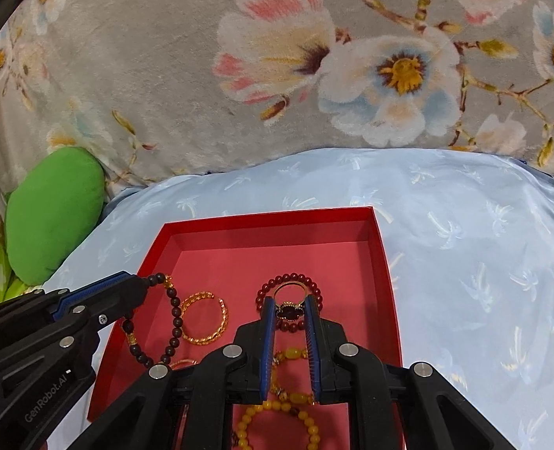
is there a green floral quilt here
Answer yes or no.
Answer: No
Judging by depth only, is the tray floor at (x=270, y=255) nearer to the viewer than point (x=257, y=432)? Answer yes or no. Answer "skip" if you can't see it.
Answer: No
